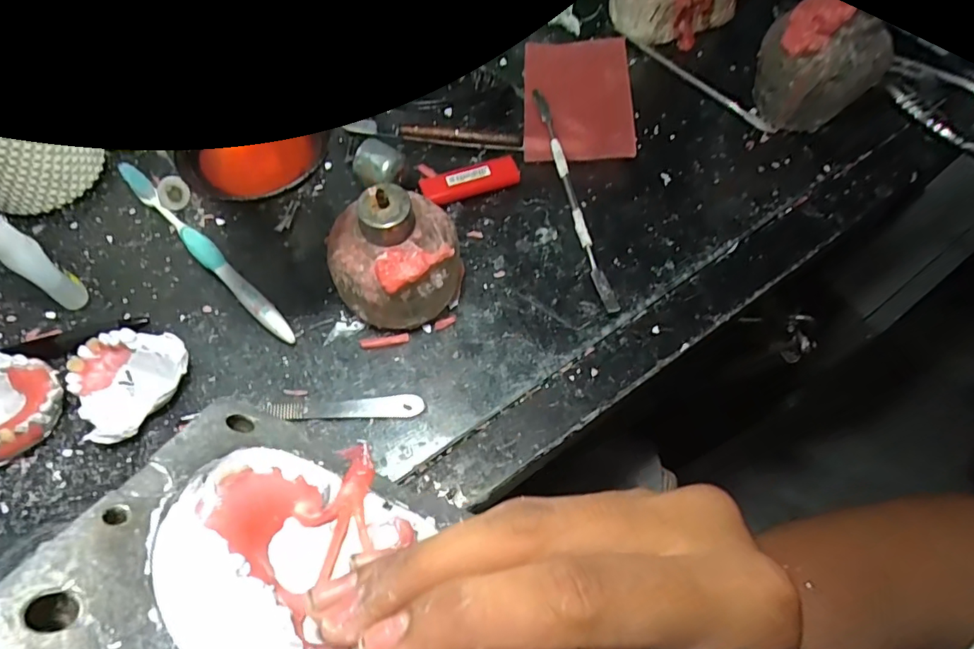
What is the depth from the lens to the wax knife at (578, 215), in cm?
34.1
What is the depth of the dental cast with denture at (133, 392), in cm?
29.8
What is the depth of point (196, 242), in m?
0.334
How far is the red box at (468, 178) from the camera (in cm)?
35.2
